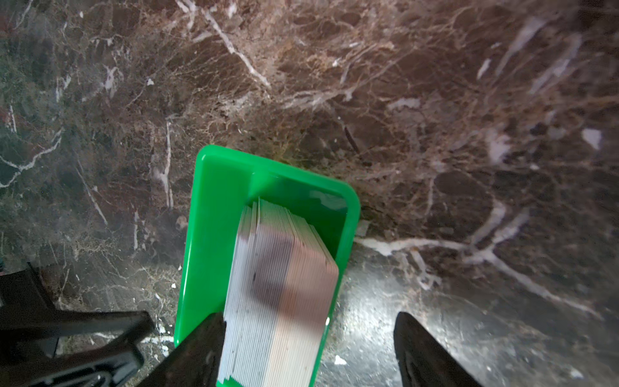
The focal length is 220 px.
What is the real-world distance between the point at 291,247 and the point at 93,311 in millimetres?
332

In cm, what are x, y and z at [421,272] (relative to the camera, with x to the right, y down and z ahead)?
(6.2, 3.7, 11.8)

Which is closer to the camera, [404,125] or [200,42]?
[404,125]

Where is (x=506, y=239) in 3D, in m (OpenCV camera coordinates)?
(0.094, 0.017, 0.103)

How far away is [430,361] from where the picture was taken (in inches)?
2.58

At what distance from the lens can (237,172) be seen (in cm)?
13.8

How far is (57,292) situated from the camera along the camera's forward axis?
1.021 ft

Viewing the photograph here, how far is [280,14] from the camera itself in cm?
14.0

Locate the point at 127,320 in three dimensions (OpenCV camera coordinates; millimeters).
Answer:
(-110, 68, 132)

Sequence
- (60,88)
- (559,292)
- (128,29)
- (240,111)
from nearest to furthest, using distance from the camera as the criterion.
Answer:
(559,292) → (240,111) → (128,29) → (60,88)

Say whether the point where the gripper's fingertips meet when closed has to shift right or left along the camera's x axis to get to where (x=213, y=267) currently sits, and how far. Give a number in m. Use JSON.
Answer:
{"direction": "left", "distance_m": 0.062}

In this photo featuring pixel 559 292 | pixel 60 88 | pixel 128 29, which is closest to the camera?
pixel 559 292

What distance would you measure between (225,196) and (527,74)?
0.532 ft

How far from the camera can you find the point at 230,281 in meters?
0.11

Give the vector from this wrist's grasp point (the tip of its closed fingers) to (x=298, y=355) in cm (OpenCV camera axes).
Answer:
(-0.3, 1.8, 0.9)

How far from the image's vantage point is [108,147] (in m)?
0.23

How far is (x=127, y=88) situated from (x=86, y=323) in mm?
194

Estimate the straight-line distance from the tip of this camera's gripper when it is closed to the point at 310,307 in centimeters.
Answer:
0.8

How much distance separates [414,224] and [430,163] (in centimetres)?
3.2

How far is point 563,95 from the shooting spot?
9.1 centimetres

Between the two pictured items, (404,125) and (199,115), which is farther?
(199,115)

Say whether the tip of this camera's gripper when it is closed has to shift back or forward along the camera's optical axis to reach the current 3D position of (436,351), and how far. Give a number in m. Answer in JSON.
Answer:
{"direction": "back", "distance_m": 0.025}

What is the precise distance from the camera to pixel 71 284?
29.1 centimetres

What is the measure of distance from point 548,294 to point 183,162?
24.4cm

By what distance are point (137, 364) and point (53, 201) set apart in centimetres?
32.0

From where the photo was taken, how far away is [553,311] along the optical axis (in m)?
0.10

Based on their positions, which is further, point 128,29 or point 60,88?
point 60,88
